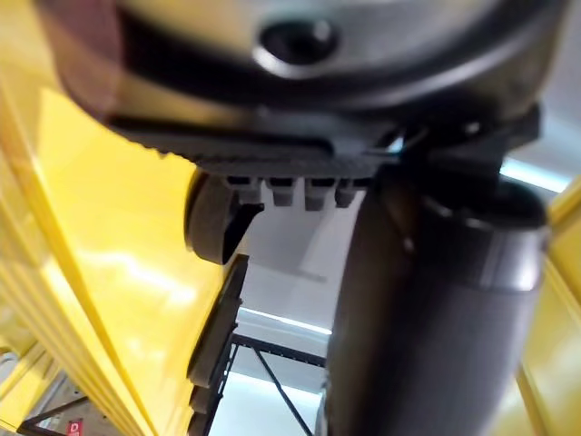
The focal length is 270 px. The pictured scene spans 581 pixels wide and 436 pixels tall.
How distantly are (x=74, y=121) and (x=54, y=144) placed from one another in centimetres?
1.5

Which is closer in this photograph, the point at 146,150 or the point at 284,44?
the point at 284,44

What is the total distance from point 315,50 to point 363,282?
4.7cm

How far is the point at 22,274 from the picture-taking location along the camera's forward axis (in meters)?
0.127

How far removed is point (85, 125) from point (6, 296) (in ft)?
0.344

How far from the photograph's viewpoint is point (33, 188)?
0.355 ft

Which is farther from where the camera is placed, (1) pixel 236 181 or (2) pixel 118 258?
(2) pixel 118 258

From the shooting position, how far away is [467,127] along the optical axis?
52 mm

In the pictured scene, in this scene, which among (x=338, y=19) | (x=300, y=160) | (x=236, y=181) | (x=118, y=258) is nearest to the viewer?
(x=338, y=19)

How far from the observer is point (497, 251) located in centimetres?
4.6

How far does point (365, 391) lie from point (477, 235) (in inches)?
1.71

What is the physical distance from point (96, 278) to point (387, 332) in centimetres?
16.3

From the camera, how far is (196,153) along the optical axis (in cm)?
6.2

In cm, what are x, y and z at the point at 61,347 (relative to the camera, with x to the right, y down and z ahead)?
(-14.9, 7.1, 16.6)

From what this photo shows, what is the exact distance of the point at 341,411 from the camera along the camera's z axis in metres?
0.072

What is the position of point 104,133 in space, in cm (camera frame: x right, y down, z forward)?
(-9.9, -4.9, 13.5)

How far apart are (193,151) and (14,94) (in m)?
0.092

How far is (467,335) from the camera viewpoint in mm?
49

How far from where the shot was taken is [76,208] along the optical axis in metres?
0.129

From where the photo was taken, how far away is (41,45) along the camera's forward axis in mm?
65

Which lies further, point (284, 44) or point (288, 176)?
point (288, 176)

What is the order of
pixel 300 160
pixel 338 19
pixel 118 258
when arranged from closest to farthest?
pixel 338 19, pixel 300 160, pixel 118 258

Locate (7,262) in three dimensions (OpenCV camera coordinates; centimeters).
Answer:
(-13.6, 1.4, 12.2)
